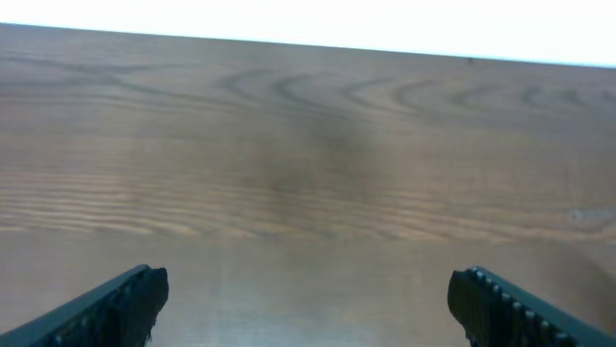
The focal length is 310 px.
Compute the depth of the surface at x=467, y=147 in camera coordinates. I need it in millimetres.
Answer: 508 mm.
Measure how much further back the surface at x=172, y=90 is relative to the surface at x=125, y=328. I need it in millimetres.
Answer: 422 mm.
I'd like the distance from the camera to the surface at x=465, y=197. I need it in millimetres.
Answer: 473 mm.
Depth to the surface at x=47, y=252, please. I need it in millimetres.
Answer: 392 mm.
